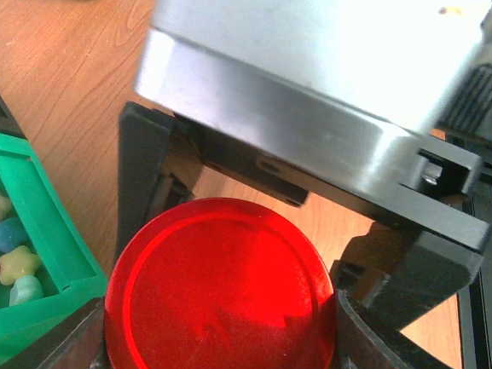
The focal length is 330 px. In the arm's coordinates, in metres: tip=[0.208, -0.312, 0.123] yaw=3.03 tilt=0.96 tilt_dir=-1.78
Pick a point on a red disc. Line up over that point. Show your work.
Red disc: pixel (218, 304)
Where the gripper would land: (221, 318)
Gap right in the image ≈ -0.002 m
Gap up in the image ≈ 0.002 m
Image right, in the arm's axes = (cos(yaw), sin(yaw)) = (cos(3.03), sin(3.03)) = (-0.994, 0.111)
Image up, in the arm's axes = (-sin(yaw), cos(yaw)) = (-0.111, -0.994)
Move = gap right * image right + gap up * image up = -0.002 * (-0.994, 0.111) + 0.002 * (-0.111, -0.994) = (0.002, -0.002) m
New position = tip + move = (0.208, -0.312) + (0.002, -0.002) = (0.210, -0.314) m
Distance to move = sqrt(0.002^2 + (-0.002)^2) = 0.003 m
Lined up before the move (within 0.02 m)? 0.003 < 0.02, so yes
